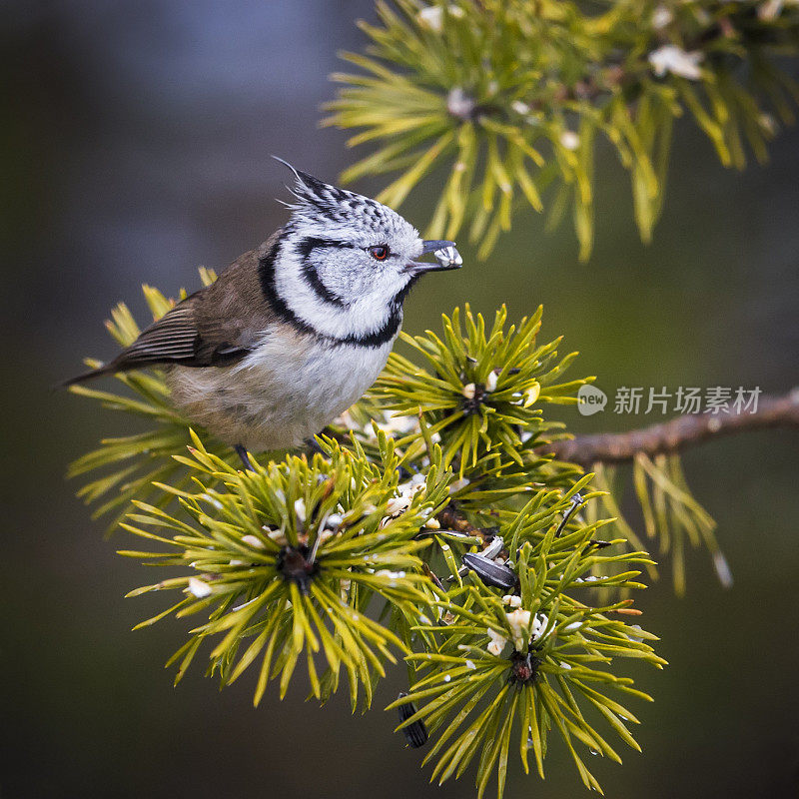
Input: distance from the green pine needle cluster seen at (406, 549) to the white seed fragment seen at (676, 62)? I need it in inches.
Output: Approx. 5.7 in
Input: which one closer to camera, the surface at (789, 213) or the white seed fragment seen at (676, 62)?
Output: The white seed fragment seen at (676, 62)
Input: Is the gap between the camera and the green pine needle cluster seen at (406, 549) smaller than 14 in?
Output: Yes
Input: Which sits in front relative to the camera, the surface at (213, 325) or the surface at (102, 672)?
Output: The surface at (213, 325)
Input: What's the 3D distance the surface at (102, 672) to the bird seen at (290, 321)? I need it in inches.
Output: Approx. 8.2 in
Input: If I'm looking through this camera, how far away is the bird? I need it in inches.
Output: Approx. 11.6 in
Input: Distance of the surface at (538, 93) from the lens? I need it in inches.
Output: Approx. 11.1 in
